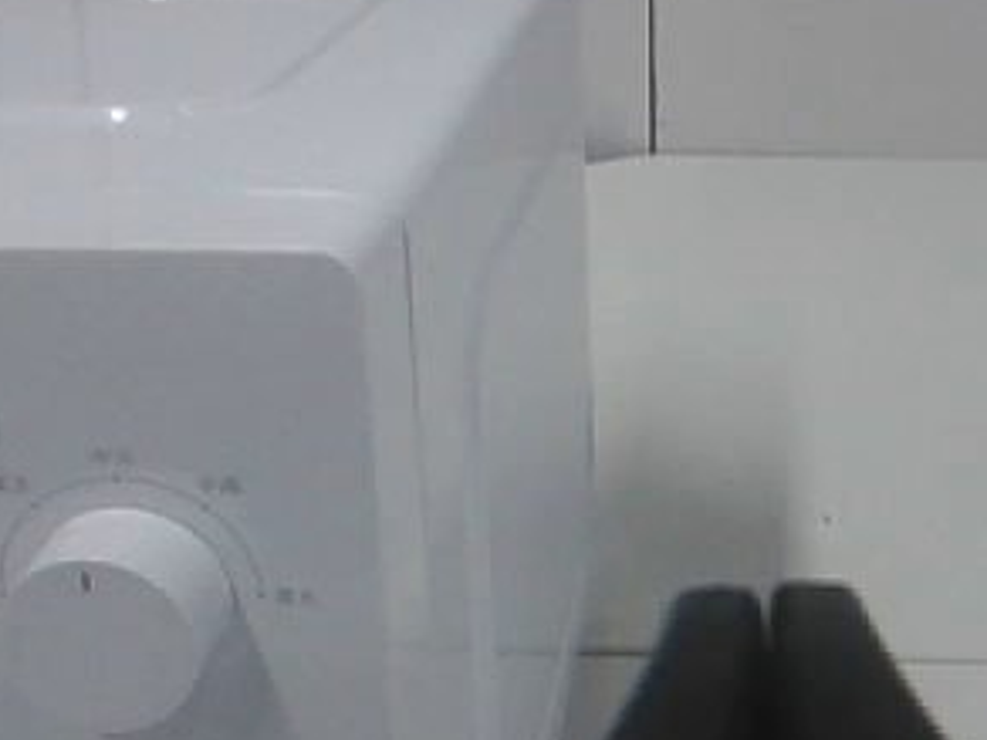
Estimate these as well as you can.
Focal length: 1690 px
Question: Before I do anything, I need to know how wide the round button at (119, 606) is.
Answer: approx. 0.035 m

